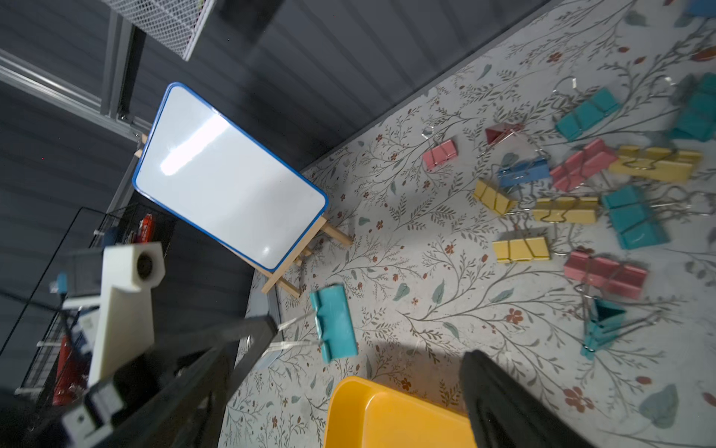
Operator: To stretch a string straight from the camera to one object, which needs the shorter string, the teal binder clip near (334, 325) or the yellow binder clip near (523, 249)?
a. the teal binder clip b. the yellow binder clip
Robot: a
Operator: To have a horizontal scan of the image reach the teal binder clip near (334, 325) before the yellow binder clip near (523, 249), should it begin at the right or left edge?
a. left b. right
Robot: a
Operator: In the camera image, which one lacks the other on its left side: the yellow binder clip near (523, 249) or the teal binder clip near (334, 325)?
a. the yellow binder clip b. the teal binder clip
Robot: b
